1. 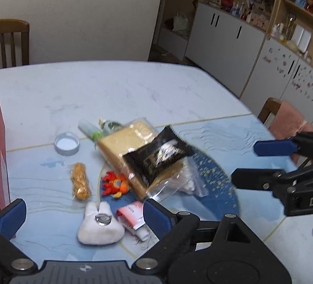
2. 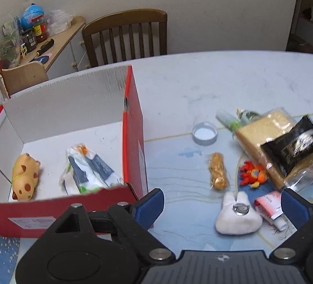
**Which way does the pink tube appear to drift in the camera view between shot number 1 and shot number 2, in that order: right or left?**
Right

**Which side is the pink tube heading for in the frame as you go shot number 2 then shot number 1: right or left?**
Left

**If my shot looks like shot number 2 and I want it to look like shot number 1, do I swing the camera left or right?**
Right

